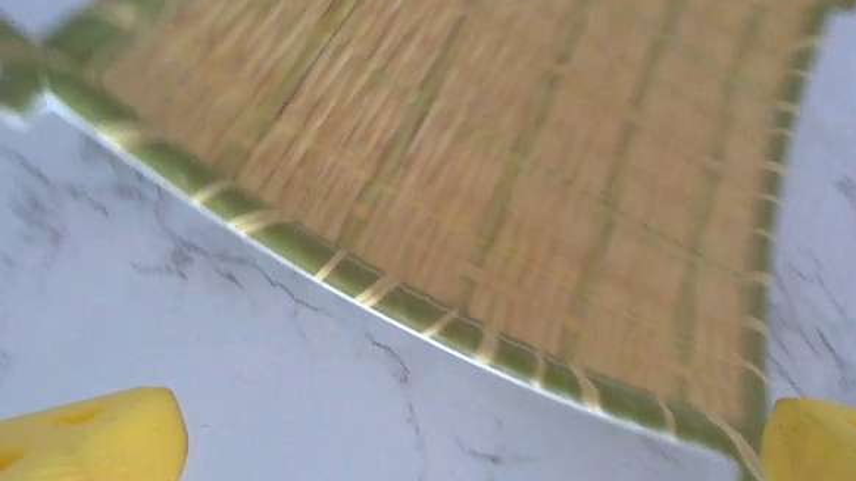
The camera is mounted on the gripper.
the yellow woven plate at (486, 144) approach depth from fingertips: 103 mm.
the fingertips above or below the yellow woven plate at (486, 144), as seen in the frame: Below.
